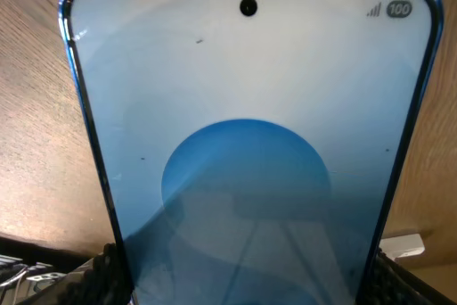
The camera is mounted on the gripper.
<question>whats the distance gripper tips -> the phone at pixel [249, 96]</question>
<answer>Approximately 5.8 centimeters.</answer>
